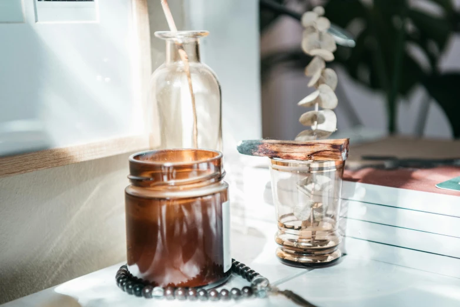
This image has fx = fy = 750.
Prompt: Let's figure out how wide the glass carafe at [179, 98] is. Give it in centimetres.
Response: 6.1 centimetres

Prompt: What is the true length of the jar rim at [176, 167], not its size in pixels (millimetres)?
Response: About 68 millimetres, I think.

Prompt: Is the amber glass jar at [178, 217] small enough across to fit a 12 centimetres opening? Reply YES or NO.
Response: YES

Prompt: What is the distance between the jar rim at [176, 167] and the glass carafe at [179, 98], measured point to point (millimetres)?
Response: Roughly 122 millimetres.

